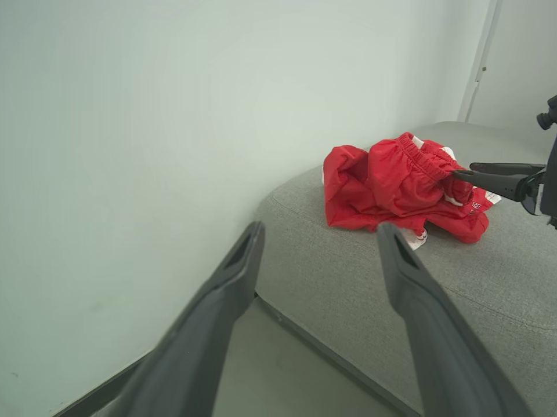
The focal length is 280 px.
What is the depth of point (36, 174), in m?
0.302
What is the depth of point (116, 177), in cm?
37.1
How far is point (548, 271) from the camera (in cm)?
37.5
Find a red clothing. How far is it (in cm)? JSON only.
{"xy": [390, 183], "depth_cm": 35.5}
